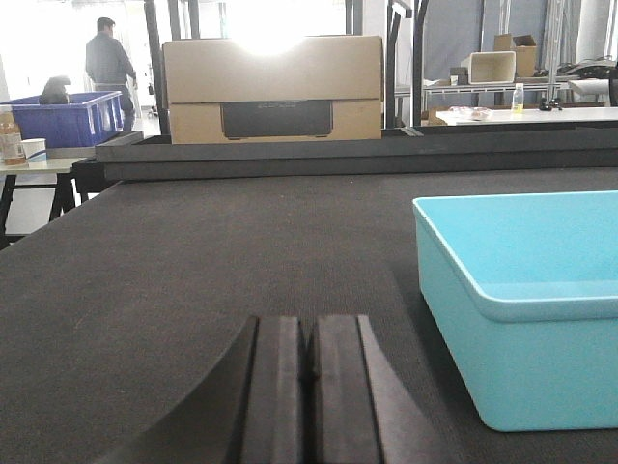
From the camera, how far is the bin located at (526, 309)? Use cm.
Approximately 28.0 cm.
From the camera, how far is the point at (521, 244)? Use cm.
Approximately 50.6 cm.
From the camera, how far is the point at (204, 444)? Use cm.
Approximately 6.8 cm.
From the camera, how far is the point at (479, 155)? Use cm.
Approximately 103.9 cm.
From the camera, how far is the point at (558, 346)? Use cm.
Approximately 28.9 cm.
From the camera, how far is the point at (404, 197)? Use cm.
Approximately 85.9 cm.
